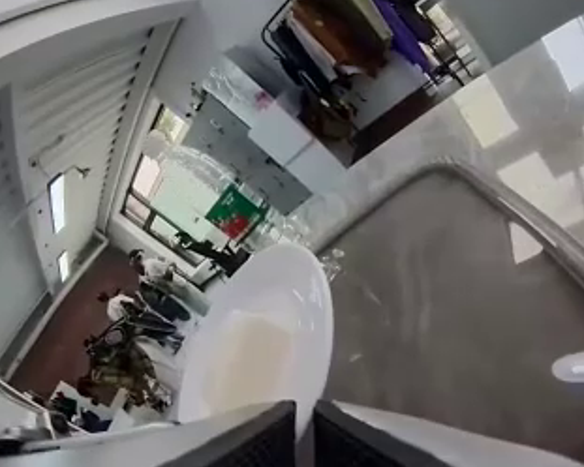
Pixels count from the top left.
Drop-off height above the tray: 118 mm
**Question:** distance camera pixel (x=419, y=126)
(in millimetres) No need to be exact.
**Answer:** 335 millimeters.

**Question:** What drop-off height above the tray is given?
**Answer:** The drop-off height given is 118 mm.

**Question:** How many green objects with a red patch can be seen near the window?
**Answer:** There is one green object with a red patch.

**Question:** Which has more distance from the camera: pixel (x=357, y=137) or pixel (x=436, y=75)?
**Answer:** Pixel (x=357, y=137).

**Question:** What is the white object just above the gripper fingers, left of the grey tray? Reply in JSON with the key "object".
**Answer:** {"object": "bowl"}

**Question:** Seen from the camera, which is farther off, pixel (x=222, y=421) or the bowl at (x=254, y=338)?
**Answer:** The bowl at (x=254, y=338).

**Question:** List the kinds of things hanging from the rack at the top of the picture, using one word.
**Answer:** Clothes

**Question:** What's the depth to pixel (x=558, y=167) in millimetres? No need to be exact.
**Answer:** 132 millimeters.

